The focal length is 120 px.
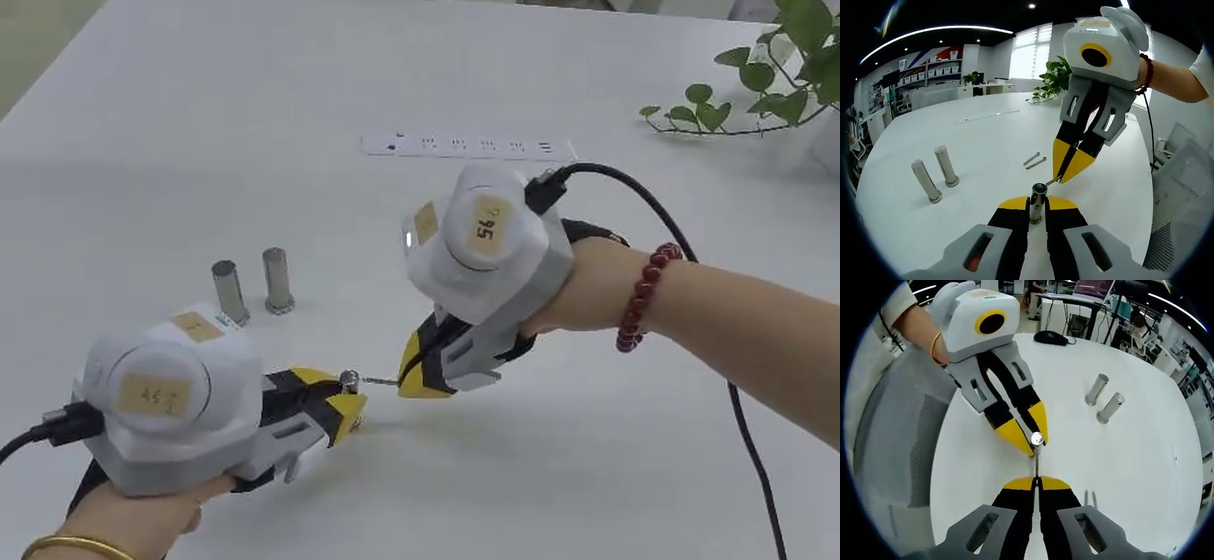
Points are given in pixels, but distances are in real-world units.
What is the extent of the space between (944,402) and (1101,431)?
0.320m

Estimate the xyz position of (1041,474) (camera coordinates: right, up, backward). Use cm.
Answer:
(1.1, -7.2, -16.1)

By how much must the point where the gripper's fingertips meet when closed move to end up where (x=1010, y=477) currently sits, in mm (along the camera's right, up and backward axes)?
(-35, -15, -31)

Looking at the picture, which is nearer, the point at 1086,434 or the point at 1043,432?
the point at 1043,432

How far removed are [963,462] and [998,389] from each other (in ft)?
0.493

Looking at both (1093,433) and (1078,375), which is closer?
(1093,433)

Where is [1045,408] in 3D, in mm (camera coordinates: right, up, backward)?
(22, 23, -212)

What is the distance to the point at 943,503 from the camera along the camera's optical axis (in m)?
0.125

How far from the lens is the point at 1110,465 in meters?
0.165

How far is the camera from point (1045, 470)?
0.534 feet

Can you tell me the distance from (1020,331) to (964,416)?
8.662 ft

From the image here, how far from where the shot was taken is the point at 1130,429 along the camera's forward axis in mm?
195

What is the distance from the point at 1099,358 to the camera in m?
0.313

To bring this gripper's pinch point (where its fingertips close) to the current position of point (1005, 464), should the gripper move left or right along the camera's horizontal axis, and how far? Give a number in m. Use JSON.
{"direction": "left", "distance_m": 0.043}

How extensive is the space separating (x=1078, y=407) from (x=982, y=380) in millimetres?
171

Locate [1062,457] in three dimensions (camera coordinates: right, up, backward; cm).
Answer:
(4.3, -5.2, -17.2)

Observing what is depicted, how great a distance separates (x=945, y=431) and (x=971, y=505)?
13.6 centimetres

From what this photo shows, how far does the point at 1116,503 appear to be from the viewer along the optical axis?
13.3cm

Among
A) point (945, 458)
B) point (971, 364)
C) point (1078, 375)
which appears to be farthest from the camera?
point (1078, 375)

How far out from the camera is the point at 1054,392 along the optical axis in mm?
231

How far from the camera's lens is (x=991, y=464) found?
165mm

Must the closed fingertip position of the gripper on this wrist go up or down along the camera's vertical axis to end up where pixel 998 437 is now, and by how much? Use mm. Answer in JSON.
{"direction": "up", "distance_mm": 38}

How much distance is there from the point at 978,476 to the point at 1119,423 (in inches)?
10.51

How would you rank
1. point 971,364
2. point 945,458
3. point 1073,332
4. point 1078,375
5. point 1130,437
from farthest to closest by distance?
1. point 1073,332
2. point 1078,375
3. point 1130,437
4. point 945,458
5. point 971,364

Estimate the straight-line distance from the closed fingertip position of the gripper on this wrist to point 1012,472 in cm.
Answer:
4.9

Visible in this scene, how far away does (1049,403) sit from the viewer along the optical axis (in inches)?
8.57

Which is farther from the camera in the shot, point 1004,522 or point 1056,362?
point 1056,362
